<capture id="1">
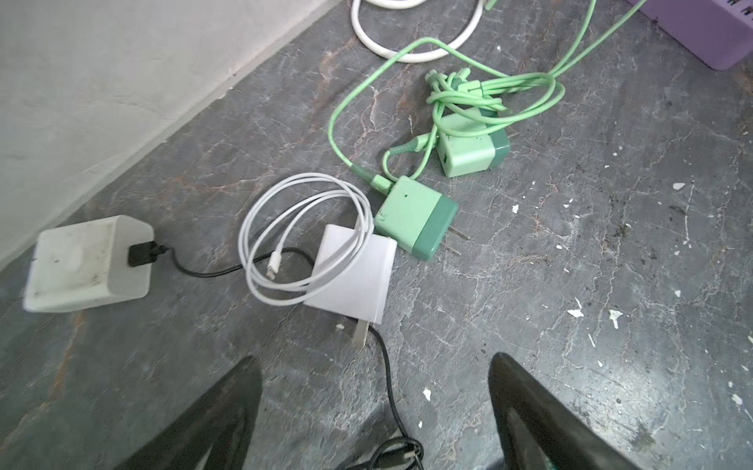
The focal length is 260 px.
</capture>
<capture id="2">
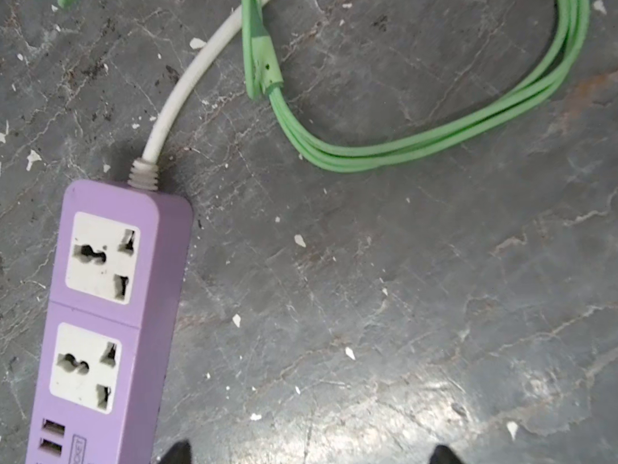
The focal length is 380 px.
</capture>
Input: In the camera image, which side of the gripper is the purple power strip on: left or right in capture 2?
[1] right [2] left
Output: 2
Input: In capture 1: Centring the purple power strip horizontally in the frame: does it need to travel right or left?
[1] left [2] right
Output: 1
